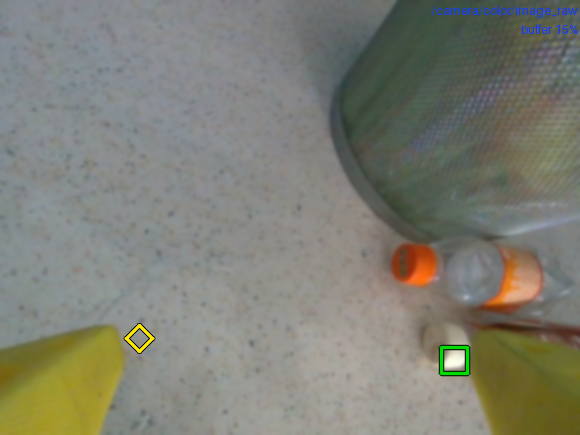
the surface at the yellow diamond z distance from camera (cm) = 19.4
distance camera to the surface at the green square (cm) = 24.9
